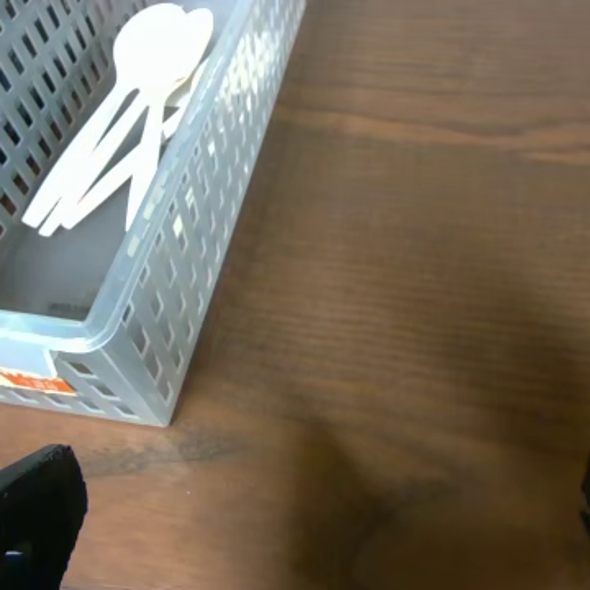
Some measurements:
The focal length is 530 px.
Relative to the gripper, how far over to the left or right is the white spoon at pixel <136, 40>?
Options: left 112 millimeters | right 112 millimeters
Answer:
left 112 millimeters
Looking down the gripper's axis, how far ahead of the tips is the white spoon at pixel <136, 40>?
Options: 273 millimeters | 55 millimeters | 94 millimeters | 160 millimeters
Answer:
273 millimeters
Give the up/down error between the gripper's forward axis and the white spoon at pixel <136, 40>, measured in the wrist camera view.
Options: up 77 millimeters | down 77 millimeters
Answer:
up 77 millimeters
